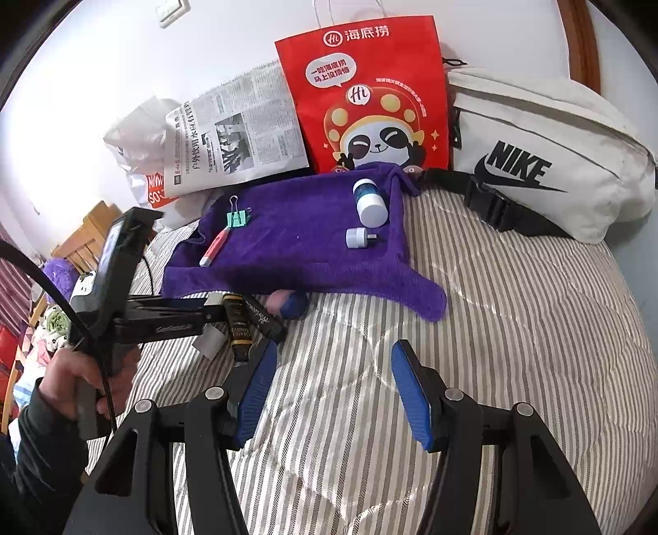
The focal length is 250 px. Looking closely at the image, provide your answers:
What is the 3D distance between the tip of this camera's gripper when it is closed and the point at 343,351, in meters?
0.092

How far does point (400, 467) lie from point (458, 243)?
24.0 cm

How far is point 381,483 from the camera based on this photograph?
0.439 feet

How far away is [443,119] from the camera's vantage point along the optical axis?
0.939ft

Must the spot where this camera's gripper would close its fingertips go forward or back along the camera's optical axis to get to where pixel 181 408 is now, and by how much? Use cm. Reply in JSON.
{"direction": "back", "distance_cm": 6.1}

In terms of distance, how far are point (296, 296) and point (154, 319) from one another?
135mm

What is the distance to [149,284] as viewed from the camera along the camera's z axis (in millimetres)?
383

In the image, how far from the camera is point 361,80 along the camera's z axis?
10.77 inches

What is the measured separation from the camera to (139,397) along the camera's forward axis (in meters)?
0.220

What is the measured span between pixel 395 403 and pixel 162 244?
21.81 inches

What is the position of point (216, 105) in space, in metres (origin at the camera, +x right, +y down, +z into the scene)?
(-0.204, -0.300, 0.326)

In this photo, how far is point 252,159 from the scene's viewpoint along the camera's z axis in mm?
383

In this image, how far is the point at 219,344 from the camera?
242 millimetres

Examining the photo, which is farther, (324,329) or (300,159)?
(300,159)

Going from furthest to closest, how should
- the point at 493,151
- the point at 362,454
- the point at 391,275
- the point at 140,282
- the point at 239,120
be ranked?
1. the point at 140,282
2. the point at 239,120
3. the point at 493,151
4. the point at 391,275
5. the point at 362,454

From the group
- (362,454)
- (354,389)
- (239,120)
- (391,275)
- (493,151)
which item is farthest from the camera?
(239,120)

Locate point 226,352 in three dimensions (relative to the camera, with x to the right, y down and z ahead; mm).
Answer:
(-114, 76, 244)

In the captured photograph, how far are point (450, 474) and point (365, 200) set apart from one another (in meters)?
0.294

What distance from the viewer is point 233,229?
40.1 cm

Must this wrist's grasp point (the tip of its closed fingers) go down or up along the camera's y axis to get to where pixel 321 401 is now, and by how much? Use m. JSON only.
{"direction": "down", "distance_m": 0.063}

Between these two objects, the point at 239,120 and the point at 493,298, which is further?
the point at 239,120

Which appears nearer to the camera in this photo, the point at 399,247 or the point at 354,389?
the point at 354,389

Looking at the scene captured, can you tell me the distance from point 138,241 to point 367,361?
0.687ft

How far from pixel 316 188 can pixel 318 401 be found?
0.319 meters

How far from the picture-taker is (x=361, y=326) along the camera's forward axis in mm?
227

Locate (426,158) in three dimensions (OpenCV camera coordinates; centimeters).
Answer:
(14.3, -18.8, 34.3)

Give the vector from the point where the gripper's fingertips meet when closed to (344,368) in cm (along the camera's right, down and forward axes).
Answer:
(0.7, 3.9, 7.7)
